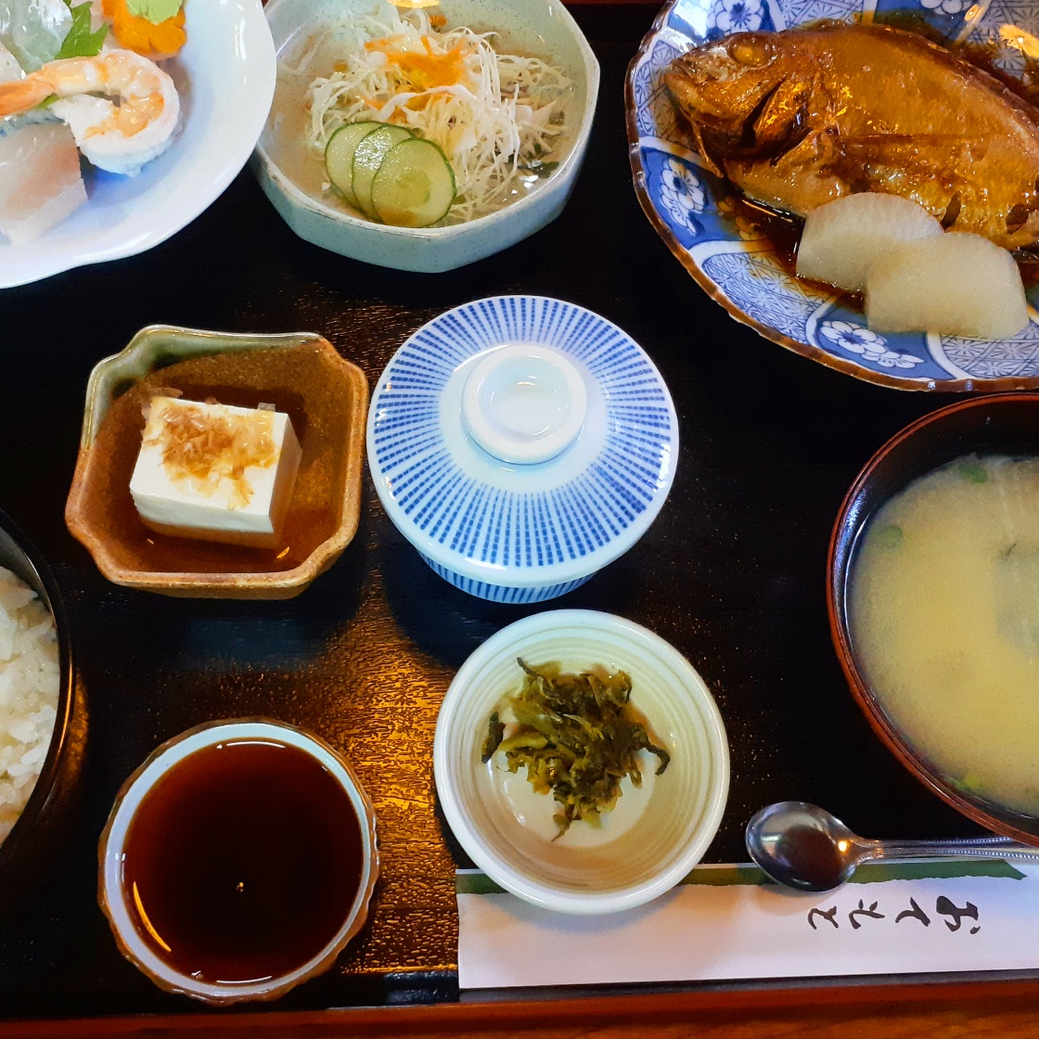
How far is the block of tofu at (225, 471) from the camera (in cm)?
30.3
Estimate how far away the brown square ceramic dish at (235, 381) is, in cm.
31.7
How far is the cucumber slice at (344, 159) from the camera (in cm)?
36.5
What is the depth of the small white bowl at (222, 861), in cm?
26.2
